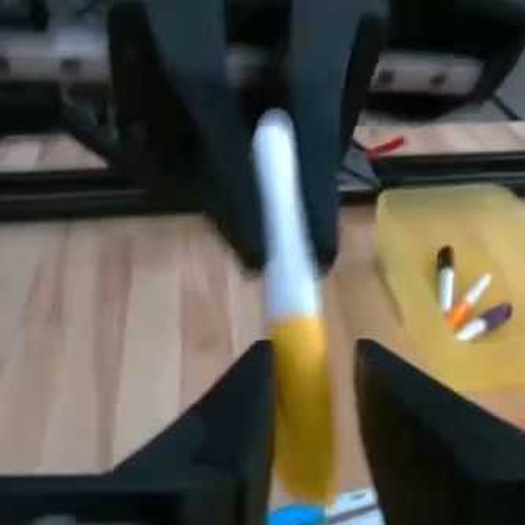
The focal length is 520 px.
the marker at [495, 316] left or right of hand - right
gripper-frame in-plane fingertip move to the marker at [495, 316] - right 0.178m, down 0.125m
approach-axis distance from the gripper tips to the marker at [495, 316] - 0.302m
